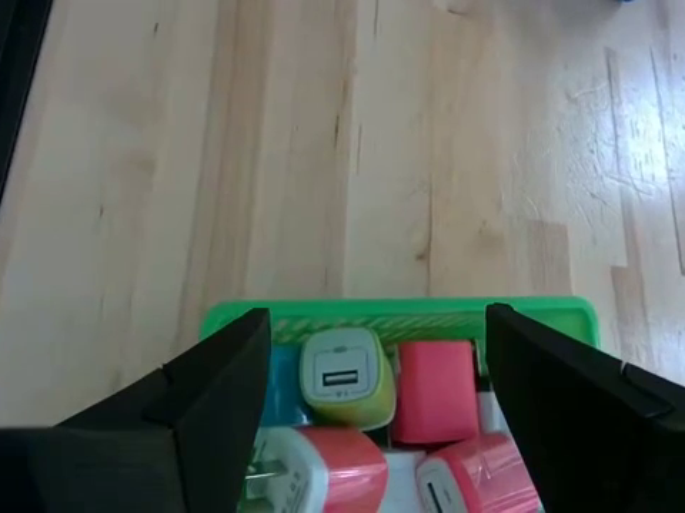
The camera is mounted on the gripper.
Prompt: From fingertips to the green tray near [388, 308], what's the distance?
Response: Around 2.2 in.

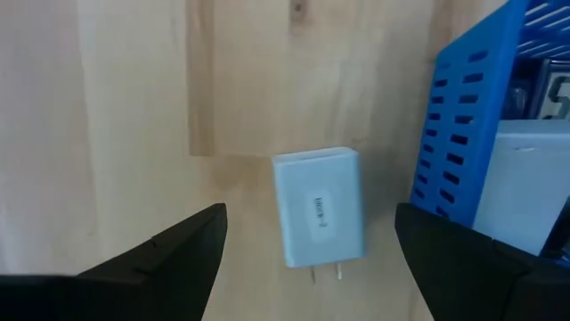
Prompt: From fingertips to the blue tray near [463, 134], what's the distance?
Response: Around 2.3 in.

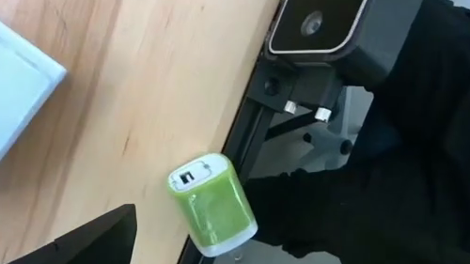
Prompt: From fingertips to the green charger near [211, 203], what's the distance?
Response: Around 0.6 in.

